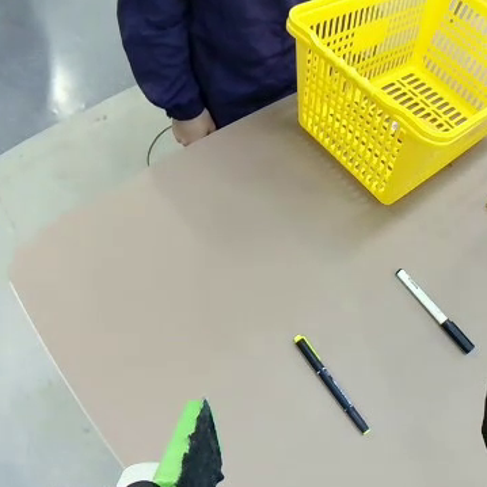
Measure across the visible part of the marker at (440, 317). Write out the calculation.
Physical span ~ 13.9 cm
Edge pixels: (398, 270), (471, 352)
Span in the image = sqrt((471 - 398)**2 + (352 - 270)**2) = 110 px
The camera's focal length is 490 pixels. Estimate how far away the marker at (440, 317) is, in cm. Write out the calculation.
Depth = focal length * physical span / span in the image = 490 * 13.9 / 110 = 61.9 cm
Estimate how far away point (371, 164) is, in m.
0.615
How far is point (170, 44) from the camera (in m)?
0.749
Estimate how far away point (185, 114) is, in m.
0.883
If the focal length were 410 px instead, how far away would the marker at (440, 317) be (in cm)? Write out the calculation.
Depth = focal length * physical span / span in the image = 410 * 13.9 / 110 = 51.8 cm
